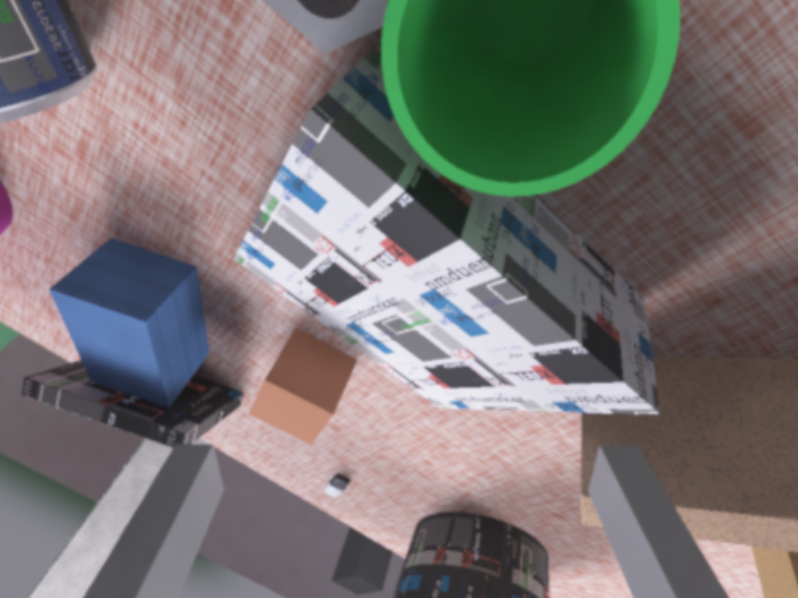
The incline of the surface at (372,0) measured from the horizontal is 0°.
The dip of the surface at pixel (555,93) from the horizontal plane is 74°.
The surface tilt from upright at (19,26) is 9°.
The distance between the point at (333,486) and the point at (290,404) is 15.3 cm.
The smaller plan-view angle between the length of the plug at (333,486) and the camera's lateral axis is 63°.
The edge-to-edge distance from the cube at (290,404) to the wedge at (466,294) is 0.8 cm.
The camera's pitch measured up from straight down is 43°.
